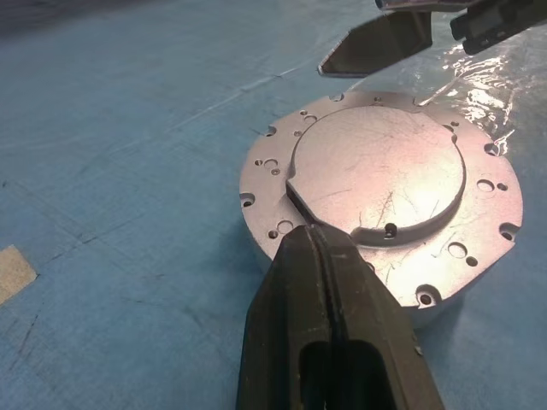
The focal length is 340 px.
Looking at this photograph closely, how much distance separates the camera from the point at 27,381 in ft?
0.348

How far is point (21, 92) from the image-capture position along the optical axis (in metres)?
0.246

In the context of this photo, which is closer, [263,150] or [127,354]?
[127,354]

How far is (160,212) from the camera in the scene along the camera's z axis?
0.518 ft

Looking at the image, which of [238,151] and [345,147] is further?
[238,151]

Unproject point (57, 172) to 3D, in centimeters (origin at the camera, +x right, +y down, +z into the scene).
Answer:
(-11.7, -1.9, 17.9)

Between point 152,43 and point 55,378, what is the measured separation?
0.306 metres

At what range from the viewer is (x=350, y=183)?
4.54 inches

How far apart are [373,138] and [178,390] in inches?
4.31

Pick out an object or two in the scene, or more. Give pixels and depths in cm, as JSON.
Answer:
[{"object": "closed lid", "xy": [379, 166], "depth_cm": 11.8}]

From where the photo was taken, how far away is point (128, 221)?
0.504 ft

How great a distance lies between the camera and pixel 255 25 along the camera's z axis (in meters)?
0.358

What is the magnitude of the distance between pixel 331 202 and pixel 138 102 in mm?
183

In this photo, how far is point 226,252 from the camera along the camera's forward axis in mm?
142

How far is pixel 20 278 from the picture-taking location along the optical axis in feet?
0.432

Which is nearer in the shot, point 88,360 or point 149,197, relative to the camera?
point 88,360

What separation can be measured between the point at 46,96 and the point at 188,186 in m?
0.157

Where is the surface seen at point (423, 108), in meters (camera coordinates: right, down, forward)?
(0.062, -0.041, 0.138)
